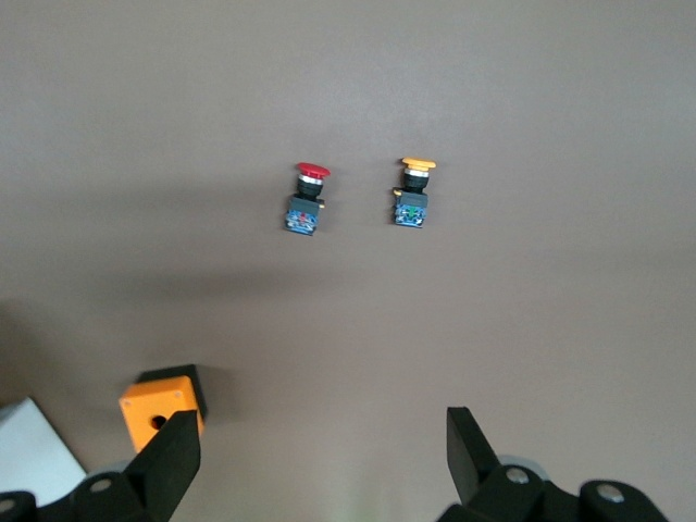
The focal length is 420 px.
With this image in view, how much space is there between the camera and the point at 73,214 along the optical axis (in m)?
0.480

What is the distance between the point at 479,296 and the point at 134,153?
453 millimetres

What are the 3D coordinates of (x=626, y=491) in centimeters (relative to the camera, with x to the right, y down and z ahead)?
(6.3, 5.2, 9.5)

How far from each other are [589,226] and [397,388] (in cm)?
33.3

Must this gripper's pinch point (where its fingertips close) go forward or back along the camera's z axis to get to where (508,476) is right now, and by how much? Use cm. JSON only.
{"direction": "back", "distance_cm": 6.0}

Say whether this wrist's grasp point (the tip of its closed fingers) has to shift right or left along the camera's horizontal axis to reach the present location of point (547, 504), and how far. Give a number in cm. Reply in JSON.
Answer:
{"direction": "right", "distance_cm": 5.7}

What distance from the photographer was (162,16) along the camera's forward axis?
0.433 metres

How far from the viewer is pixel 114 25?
0.431 meters

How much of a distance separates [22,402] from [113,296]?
0.185 m

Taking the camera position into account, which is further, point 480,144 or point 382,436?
point 382,436

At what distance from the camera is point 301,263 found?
52.1 cm

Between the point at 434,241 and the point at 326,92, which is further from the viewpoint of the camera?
the point at 434,241

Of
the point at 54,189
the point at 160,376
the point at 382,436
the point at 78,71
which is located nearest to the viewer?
the point at 78,71

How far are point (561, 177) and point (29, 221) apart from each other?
0.634m

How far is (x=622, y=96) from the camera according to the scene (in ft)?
1.635

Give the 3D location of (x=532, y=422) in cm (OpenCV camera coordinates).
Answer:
(27.0, 23.8, 62.1)

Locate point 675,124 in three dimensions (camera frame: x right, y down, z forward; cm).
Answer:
(40.1, -17.1, 51.4)

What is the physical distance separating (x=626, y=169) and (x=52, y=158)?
0.681 metres

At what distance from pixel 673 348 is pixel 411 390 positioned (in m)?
0.390

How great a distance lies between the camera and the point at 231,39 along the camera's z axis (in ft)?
1.457

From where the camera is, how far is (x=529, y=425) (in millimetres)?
623

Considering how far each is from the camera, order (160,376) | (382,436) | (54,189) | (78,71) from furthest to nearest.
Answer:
1. (382,436)
2. (160,376)
3. (54,189)
4. (78,71)

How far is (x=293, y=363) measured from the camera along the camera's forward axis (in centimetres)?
55.8

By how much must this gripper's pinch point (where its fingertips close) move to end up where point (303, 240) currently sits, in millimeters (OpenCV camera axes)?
(-46, -86, 349)

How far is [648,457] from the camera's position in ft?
2.168

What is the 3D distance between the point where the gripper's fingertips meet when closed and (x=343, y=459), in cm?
50.0
